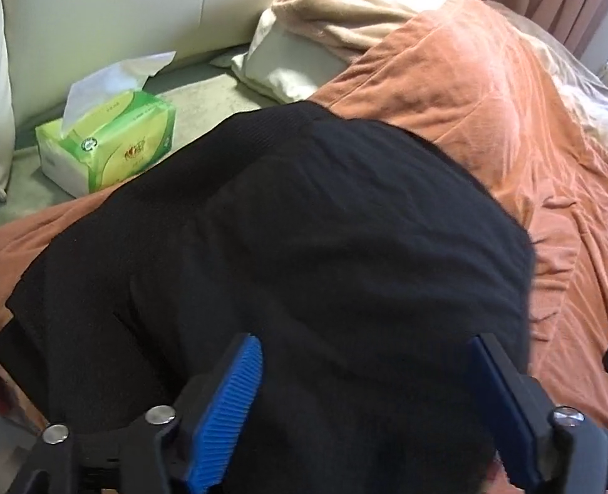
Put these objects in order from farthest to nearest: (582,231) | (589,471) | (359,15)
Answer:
(582,231)
(359,15)
(589,471)

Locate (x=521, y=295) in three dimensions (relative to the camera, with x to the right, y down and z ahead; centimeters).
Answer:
(12.0, 2.8, 18.9)

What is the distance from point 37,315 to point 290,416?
0.439ft

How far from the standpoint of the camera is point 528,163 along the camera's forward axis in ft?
1.692

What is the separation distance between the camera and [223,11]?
0.444m

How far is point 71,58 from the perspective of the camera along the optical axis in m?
0.323

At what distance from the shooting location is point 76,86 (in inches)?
9.85

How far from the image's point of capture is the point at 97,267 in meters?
0.178

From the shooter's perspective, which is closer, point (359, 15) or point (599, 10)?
point (359, 15)

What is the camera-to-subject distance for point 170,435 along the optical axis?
0.069 metres

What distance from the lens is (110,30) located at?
338mm

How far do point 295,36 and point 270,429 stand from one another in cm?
49.0

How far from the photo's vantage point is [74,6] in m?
0.282

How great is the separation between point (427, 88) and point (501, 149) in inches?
5.54

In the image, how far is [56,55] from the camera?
11.93 inches

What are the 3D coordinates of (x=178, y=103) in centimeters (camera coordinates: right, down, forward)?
(-17.4, -18.8, 47.4)

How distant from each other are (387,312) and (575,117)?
93.4 centimetres

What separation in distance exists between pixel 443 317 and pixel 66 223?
0.305m

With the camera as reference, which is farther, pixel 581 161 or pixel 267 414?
pixel 581 161

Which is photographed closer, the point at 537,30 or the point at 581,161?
the point at 581,161

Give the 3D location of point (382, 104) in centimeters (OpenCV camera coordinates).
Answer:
(8.9, -16.5, 41.9)

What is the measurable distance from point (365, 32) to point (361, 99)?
0.346 ft

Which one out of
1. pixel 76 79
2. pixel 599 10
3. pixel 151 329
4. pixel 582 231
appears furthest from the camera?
pixel 599 10
